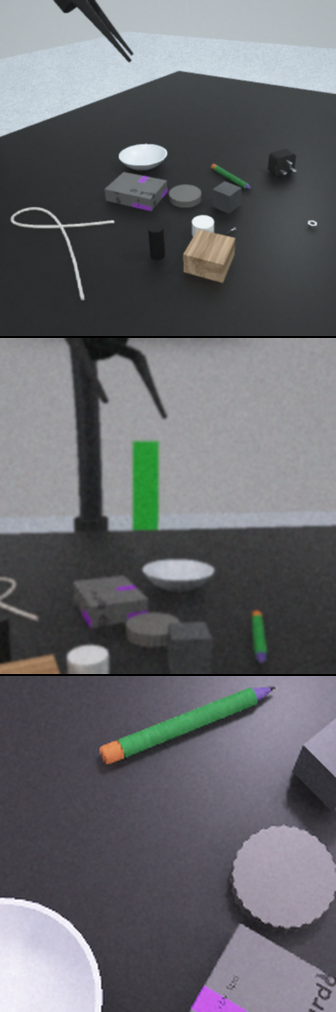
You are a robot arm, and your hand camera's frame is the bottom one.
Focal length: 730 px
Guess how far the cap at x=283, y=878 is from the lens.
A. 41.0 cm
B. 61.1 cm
A
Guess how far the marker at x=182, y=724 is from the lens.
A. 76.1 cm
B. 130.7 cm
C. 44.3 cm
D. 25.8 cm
C
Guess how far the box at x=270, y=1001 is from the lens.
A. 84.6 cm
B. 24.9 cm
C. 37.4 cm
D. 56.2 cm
C
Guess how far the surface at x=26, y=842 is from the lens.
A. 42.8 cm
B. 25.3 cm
A
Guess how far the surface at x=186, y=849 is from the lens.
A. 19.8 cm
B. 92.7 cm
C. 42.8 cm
C
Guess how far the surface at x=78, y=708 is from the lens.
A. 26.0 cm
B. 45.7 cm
B
